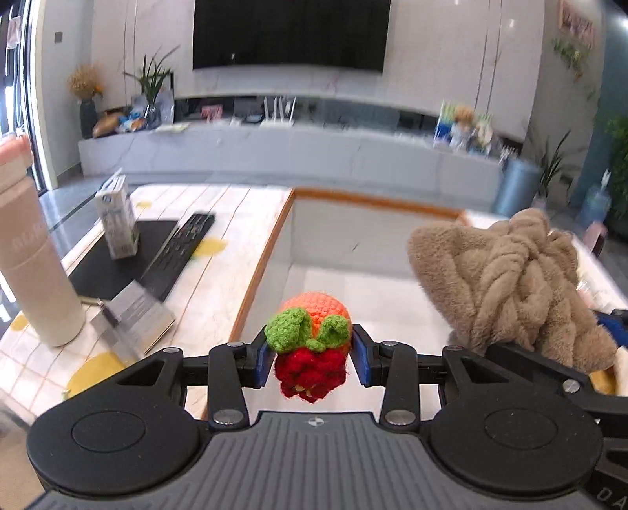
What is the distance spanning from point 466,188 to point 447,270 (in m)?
1.860

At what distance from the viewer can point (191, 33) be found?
1350 millimetres

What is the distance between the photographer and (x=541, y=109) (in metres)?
1.445

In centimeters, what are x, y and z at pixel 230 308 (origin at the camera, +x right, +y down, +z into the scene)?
(-10.2, 5.4, 33.7)

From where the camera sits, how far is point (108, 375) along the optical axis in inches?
9.36

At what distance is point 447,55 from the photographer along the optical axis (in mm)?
1370

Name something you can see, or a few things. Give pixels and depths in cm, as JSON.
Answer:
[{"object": "pale tiled table", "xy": [220, 220], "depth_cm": 49.4}, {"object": "crocheted toy", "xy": [312, 334], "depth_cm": 12.3}]

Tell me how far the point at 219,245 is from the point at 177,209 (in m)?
0.162

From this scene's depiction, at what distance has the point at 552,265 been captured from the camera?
0.104m

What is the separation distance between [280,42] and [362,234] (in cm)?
161.2

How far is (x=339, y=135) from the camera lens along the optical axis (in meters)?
1.562

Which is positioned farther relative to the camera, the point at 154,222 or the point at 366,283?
the point at 154,222

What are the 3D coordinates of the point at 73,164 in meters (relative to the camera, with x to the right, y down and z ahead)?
(-1.997, -0.808, 1.712)

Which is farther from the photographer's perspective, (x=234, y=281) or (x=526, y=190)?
(x=526, y=190)

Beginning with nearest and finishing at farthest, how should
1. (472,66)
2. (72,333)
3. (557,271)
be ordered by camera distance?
(557,271), (72,333), (472,66)

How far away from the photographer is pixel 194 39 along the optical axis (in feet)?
4.336

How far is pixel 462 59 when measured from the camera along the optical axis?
136.7 cm

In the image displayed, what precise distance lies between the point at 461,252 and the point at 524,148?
2.299 m
